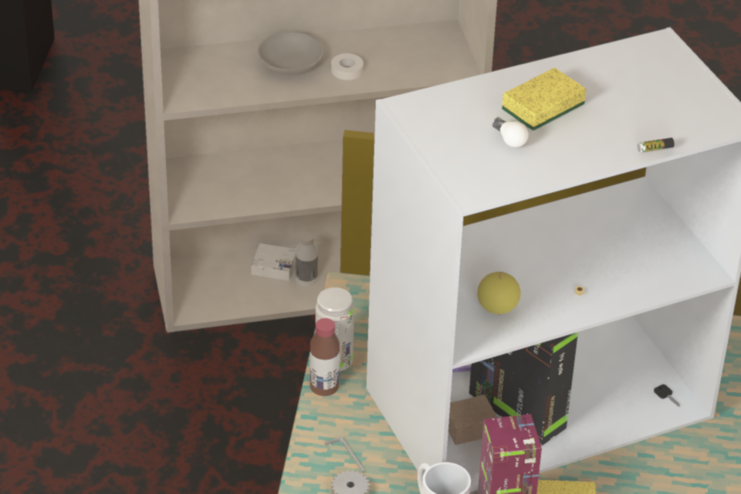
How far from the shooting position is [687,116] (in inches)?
117.94

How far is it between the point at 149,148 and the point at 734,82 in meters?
1.619

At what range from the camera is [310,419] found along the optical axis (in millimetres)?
3327

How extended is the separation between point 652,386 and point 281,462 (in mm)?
1083

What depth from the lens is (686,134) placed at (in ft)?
9.727

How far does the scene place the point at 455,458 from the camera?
3261 millimetres

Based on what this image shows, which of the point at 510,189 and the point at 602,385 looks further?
the point at 602,385

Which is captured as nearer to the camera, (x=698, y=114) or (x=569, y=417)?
(x=698, y=114)

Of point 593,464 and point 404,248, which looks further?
point 593,464

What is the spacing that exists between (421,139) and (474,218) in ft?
2.796

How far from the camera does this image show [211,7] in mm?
4271

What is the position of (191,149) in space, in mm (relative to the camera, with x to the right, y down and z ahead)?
(-379, -207, 4497)

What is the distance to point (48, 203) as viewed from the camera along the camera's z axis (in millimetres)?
4842

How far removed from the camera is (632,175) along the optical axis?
3670mm

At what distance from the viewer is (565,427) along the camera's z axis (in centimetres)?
331.1

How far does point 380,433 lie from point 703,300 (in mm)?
541

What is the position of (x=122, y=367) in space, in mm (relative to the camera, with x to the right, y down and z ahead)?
(-520, 252, 4444)
